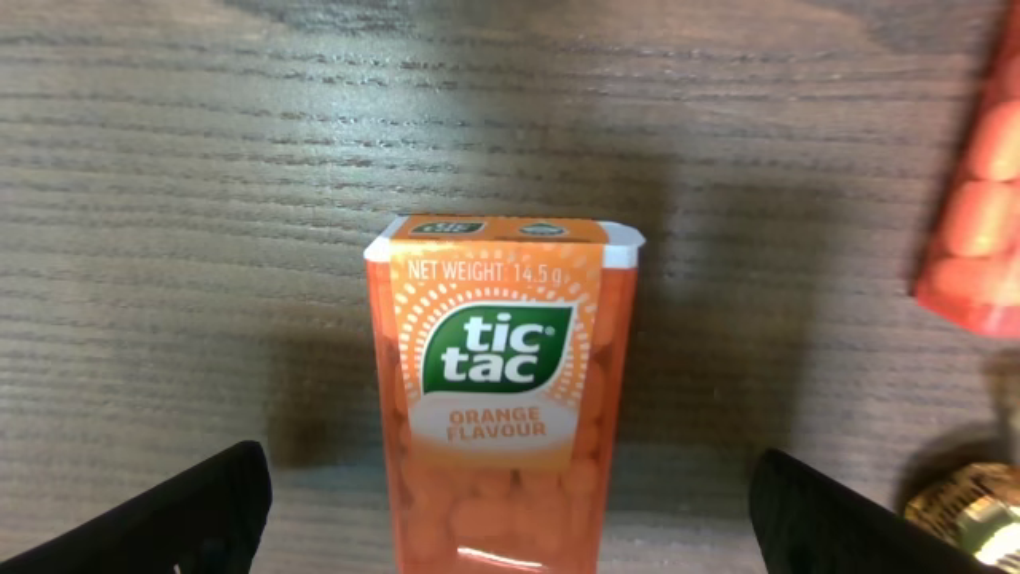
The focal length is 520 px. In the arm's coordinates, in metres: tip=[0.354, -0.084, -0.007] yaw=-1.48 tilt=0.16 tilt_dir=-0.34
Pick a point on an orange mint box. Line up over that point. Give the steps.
Orange mint box: pixel (507, 391)
Spot straight below the gripper: (500, 479)
Offset right in the picture ≈ 0.001 m
Offset up in the picture ≈ 0.025 m
Picture right, in the arm's axes = (cos(yaw), sin(yaw)) = (cos(-1.48), sin(-1.48)) = (0.091, -0.996)
Picture up, in the arm's axes = (-sin(yaw), cos(yaw)) = (0.996, 0.091)
Move = offset right × picture right + offset up × picture up = 0.001 × (0.091, -0.996) + 0.025 × (0.996, 0.091) = (0.025, 0.001) m
Goal = tip + move = (0.354, -0.084) + (0.025, 0.001) = (0.379, -0.083) m
Length of the move = √(0.025² + 0.001²) = 0.025 m
Lined up before the move (within 0.02 m)? 0.025 ≥ 0.02, so no
